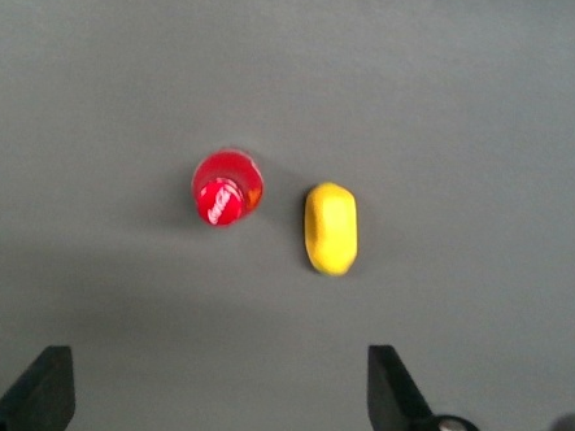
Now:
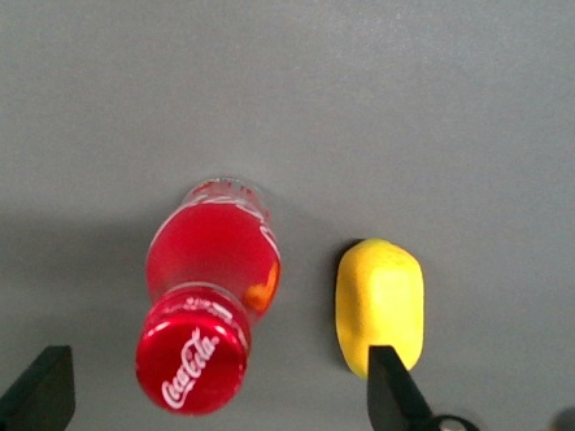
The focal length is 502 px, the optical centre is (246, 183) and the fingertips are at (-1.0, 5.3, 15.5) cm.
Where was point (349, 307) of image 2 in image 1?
[311, 225]
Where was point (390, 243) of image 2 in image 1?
[336, 184]
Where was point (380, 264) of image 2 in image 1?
[328, 196]
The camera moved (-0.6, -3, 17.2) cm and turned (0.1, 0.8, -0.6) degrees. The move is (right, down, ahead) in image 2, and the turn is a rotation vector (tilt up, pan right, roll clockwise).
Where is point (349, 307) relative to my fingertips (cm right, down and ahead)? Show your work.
In image 1: (311, 225)
Lens distortion: small
Without the rotation = (311, 225) rotated by (-0.1, -0.8, 0.6) degrees = (303, 226)
Parallax in y = 226 − 307 = -81 px
Pixels from centre = 226 − 183 = 43 px
Depth = (focal length × move down − pixels from centre × move ahead) ÷ parallax = (502 × (-3) − 43 × 17.2) ÷ (-81) = (-1506 − 739.6) ÷ (-81) = -2245.6 ÷ (-81) = 27.7 cm
Right of the camera = (x − centre x) × depth ÷ focal length = (349 − 246) × 27.7 ÷ 502 = 5.7 cm
Down from the camera = (y − centre y) × depth ÷ focal length = (307 − 183) × 27.7 ÷ 502 = 6.8 cm
From the fingertips = (right, down, depth) − fingertips = (5.7, 6.8, 27.7) − (-1.0, 5.3, 15.5) = (6.7, 1.5, 12.2) cm
Between the fingers? no
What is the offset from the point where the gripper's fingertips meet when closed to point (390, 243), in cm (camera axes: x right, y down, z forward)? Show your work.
In image 1: (336, 184)
Lens distortion: small
Without the rotation = (336, 184) rotated by (-0.1, -0.8, 0.6) degrees = (329, 186)
Parallax in x = 329 − 390 = -61 px
Pixels from centre = 329 − 246 = 83 px
Depth = (focal length × move right − pixels from centre × move ahead) ÷ parallax = (502 × (-0.6) − 83 × 17.2) ÷ (-61) = (-301.2 − 1427.6) ÷ (-61) = -1728.8 ÷ (-61) = 28.3 cm
Right of the camera = (x − centre x) × depth ÷ focal length = (390 − 246) × 28.3 ÷ 502 = 8.1 cm
Down from the camera = (y − centre y) × depth ÷ focal length = (243 − 183) × 28.3 ÷ 502 = 3.4 cm
From the fingertips = (right, down, depth) − fingertips = (8.1, 3.4, 28.3) − (-1.0, 5.3, 15.5) = (9.1, -1.9, 12.8) cm
Between the fingers? no
